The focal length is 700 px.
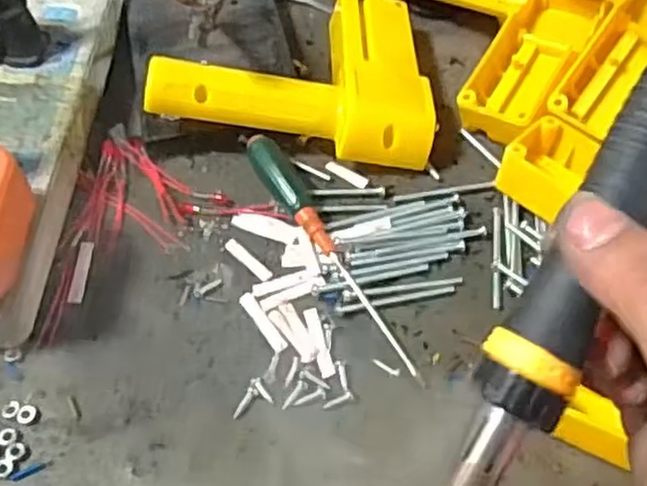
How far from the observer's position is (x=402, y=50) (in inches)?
15.26

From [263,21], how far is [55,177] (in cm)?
15.1

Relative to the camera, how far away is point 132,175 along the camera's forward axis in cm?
36.9

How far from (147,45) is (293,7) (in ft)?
0.334

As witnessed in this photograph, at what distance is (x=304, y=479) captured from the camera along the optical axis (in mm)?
285

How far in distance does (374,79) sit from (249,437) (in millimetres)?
189

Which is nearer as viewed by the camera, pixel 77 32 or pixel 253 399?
pixel 253 399

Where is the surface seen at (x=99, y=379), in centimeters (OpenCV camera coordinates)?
(-9.4, 5.8, 30.9)

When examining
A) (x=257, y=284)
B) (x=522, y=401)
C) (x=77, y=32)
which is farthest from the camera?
(x=77, y=32)

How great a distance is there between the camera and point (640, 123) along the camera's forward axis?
0.570 ft

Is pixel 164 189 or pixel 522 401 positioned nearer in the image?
pixel 522 401

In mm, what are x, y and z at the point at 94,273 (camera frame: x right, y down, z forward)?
(-106, 14, 336)

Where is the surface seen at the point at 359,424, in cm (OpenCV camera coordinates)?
(1.5, 7.5, 29.7)

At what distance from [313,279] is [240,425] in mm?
74

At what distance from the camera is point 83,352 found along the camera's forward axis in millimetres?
316

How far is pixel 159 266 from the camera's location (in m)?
0.340

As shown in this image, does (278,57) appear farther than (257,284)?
Yes

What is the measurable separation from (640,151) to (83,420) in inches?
9.37

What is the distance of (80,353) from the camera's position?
31.6 cm

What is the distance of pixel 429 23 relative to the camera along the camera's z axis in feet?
1.465

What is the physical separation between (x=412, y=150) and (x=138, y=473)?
0.196 m

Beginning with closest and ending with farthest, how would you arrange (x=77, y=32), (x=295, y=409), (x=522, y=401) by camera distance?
(x=522, y=401) < (x=295, y=409) < (x=77, y=32)

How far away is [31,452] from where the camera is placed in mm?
294
